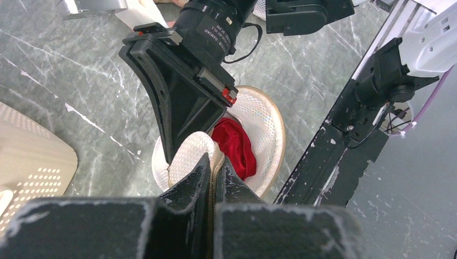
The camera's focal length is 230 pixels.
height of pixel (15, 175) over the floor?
Its height is 136 mm.
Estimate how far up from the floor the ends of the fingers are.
I'd estimate 286 mm.
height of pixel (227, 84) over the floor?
Its height is 235 mm.
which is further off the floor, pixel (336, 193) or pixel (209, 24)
It's pixel (209, 24).
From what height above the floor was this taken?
It's 435 mm up.
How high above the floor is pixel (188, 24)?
Its height is 262 mm.
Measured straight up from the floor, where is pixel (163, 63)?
It's 266 mm up.
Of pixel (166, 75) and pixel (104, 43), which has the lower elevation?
It's pixel (104, 43).
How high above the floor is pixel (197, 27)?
It's 263 mm up.
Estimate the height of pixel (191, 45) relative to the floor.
It's 272 mm up.
